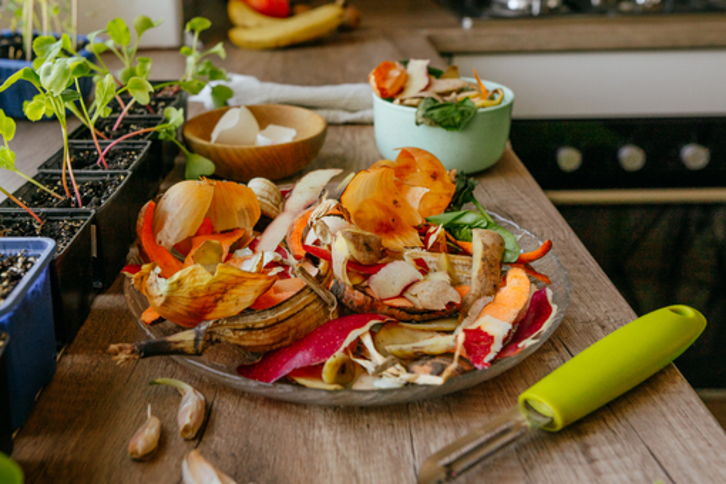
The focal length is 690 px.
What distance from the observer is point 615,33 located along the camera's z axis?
146 centimetres

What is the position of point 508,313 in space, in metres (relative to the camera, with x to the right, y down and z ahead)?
(0.10, 0.05, 0.49)

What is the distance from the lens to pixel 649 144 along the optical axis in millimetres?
1485

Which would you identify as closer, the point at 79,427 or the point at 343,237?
the point at 79,427

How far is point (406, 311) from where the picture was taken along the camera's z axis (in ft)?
1.64

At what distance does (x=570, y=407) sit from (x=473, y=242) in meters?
0.16

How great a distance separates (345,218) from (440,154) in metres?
0.26

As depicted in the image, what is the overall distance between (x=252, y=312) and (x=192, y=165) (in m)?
0.30

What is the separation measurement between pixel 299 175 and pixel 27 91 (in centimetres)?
42

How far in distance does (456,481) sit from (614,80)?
1.30m

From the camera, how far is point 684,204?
4.94 feet

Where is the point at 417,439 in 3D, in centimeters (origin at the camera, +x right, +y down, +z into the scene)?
(3, 12, 44)

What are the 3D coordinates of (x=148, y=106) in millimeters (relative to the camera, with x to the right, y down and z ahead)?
(-266, -169, 827)

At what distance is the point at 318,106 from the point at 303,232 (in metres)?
0.49

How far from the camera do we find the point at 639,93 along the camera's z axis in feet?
4.97

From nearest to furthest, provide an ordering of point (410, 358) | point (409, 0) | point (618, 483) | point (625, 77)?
point (618, 483), point (410, 358), point (625, 77), point (409, 0)

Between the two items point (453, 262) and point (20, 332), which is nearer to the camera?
point (20, 332)

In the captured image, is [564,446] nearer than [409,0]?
Yes

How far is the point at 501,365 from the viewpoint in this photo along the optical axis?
459 mm

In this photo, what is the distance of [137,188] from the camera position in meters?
0.66

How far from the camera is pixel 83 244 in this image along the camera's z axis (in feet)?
1.70

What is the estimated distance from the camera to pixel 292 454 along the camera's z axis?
0.42 meters

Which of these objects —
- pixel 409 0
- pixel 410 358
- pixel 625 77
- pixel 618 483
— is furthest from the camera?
pixel 409 0
